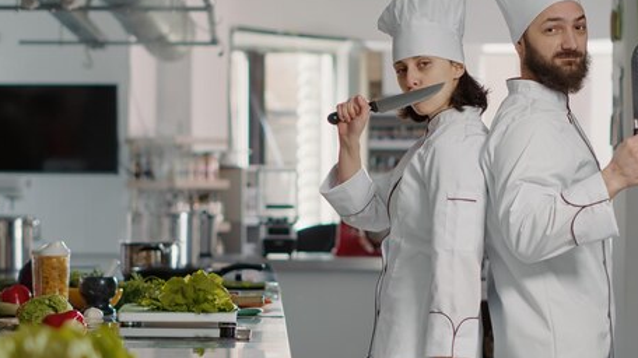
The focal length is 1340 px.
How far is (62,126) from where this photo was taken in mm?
9232

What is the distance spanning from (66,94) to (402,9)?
21.9 feet

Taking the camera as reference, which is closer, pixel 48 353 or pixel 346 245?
pixel 48 353

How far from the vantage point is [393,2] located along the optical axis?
2.81 m

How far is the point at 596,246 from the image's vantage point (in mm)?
2460

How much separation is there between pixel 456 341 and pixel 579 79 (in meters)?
0.54

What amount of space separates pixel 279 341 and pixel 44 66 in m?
6.86

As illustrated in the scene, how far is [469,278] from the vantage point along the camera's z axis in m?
2.41

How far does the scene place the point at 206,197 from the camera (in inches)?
317

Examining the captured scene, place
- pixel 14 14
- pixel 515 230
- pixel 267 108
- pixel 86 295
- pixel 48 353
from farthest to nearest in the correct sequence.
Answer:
pixel 267 108
pixel 14 14
pixel 86 295
pixel 515 230
pixel 48 353

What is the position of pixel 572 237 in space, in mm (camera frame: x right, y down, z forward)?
(436, 100, 2289)

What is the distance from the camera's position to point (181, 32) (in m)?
8.45

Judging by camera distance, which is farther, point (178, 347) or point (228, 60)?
point (228, 60)

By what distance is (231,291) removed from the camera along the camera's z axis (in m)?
3.70

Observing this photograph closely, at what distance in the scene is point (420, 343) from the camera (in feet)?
8.20

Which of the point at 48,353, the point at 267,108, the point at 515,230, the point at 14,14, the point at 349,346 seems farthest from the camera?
the point at 267,108

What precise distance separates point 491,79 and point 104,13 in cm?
341

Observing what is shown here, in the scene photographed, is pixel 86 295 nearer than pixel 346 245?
Yes

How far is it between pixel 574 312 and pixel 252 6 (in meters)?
8.27

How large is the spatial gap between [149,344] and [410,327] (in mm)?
498

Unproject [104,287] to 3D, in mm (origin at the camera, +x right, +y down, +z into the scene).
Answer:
(-518, 262, 3251)

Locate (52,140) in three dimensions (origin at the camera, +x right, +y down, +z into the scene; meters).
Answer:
(-1.84, -0.27, 9.31)

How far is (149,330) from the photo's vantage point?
267 cm
